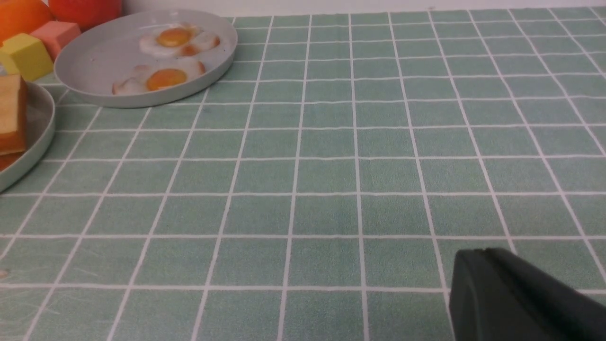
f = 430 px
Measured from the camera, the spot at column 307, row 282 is 267 mm away.
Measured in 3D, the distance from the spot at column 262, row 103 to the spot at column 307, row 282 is 207 mm.
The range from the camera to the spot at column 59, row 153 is 378 mm.
